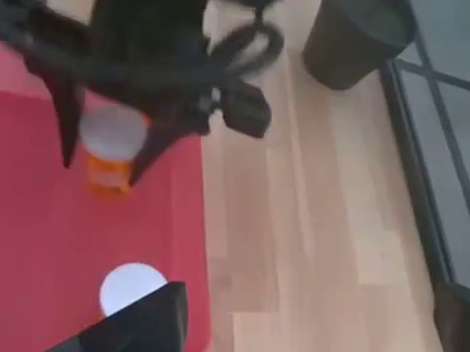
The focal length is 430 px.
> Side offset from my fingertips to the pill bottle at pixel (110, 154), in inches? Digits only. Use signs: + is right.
-4.5
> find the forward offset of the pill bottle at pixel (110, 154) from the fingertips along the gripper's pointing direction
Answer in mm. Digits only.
193
